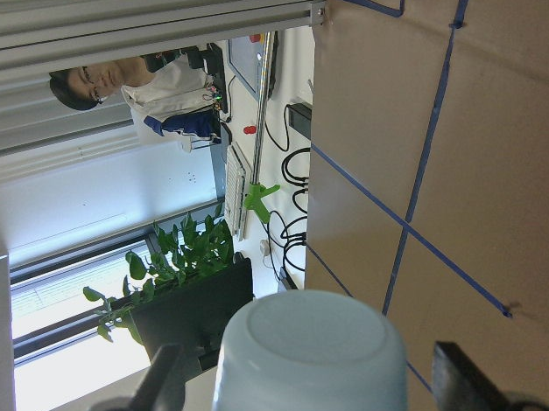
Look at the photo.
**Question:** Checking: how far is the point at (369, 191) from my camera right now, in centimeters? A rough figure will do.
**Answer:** Close to 59 centimeters.

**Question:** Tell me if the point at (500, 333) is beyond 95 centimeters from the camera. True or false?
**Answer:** False.

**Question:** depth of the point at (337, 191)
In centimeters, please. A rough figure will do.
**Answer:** The point at (337, 191) sits about 67 centimeters away.

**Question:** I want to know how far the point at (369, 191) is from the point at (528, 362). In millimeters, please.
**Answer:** Roughly 280 millimeters in a straight line.

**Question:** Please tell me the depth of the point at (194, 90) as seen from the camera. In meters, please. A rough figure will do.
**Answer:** 1.53 meters.

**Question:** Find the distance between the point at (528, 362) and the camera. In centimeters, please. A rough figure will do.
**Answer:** Around 43 centimeters.

